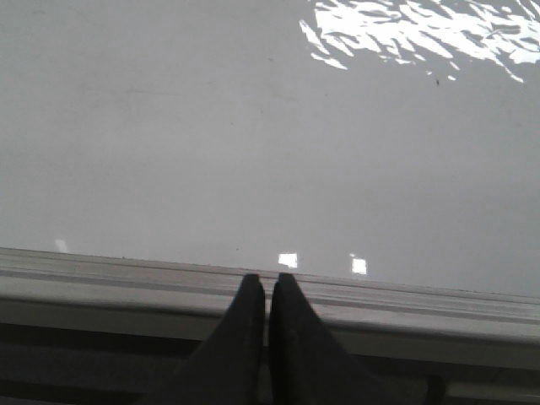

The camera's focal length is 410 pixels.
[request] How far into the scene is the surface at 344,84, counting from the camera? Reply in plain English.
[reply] The surface at 344,84 has a depth from the camera of 0.194m.
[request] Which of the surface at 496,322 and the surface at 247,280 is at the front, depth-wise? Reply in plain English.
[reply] Of the surface at 496,322 and the surface at 247,280, the camera is closer to the surface at 247,280.
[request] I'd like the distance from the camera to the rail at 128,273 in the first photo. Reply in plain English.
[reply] From where the picture was taken, the rail at 128,273 in the first photo is about 0.174m away.
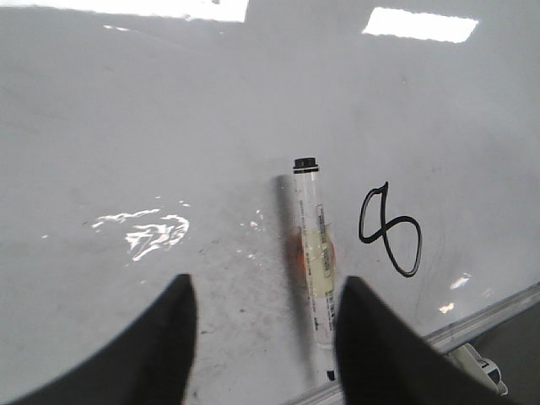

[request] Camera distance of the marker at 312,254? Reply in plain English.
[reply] From the lens, the marker at 312,254 is about 0.251m away.
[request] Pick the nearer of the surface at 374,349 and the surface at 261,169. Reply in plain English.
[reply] Of the surface at 261,169 and the surface at 374,349, the one nearer the lens is the surface at 374,349.
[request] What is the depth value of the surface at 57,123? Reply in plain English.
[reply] The camera sees the surface at 57,123 at a depth of 0.197m.
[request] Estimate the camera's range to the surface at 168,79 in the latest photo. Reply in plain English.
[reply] The camera sees the surface at 168,79 in the latest photo at a depth of 0.228m.
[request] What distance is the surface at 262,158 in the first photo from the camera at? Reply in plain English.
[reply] The distance from the camera to the surface at 262,158 in the first photo comes out to 0.189m.
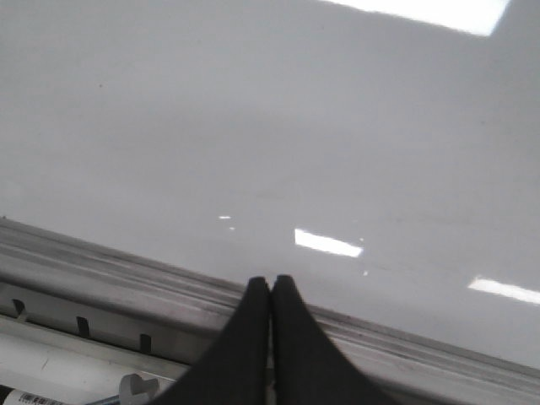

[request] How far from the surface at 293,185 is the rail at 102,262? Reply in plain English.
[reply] From the rail at 102,262 to the surface at 293,185 it is 0.075m.
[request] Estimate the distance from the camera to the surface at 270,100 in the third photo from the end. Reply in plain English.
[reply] The surface at 270,100 in the third photo from the end lies at roughly 0.191m from the camera.
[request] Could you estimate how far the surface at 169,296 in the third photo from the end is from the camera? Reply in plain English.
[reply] The z-distance from the camera to the surface at 169,296 in the third photo from the end is 0.171m.
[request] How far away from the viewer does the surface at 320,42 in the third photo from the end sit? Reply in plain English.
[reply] The surface at 320,42 in the third photo from the end appears at a camera distance of 0.195m.
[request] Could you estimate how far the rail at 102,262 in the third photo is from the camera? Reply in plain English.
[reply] Along the camera's viewing axis, the rail at 102,262 in the third photo is 0.151m out.
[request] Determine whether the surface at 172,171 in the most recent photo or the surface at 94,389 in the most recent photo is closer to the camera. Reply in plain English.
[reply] Comparing the surface at 172,171 in the most recent photo with the surface at 94,389 in the most recent photo, the nearer to the camera is the surface at 172,171 in the most recent photo.
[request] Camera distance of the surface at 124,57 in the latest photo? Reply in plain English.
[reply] The image puts the surface at 124,57 in the latest photo at a depth of 0.152m.
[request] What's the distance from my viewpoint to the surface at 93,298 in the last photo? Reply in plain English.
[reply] The distance from the camera to the surface at 93,298 in the last photo comes out to 0.149m.
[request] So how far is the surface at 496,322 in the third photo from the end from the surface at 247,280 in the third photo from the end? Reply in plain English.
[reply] The surface at 496,322 in the third photo from the end and the surface at 247,280 in the third photo from the end are 0.132m apart.
